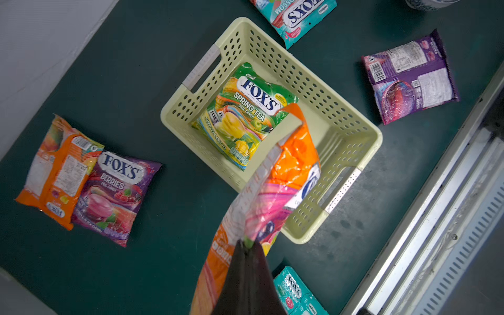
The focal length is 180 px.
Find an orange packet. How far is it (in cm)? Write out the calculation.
Position in the image: (67, 154)
Edges: (44, 212), (80, 132)
Size in pixels = sqrt((80 - 44)^2 + (212 - 132)^2) = 88 px
Physical size ≈ 16.2 cm
Distance from the camera = focal length * physical size / size in pixels = 180 * 16.2 / 88 = 33.1 cm
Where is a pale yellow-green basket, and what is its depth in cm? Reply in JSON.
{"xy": [345, 136], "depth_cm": 33.8}
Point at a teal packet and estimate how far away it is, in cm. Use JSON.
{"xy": [293, 16], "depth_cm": 33.7}
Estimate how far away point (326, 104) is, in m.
0.30
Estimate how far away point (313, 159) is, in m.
0.09
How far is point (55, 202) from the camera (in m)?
0.33
